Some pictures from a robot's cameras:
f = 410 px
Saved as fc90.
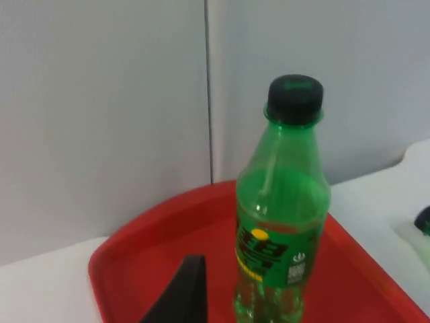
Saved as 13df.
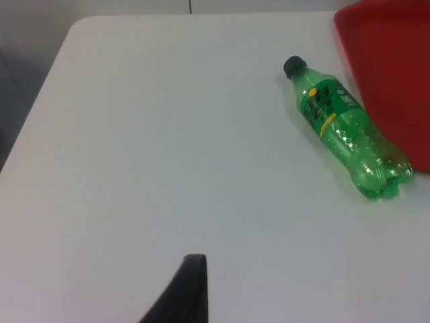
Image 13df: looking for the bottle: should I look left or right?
right
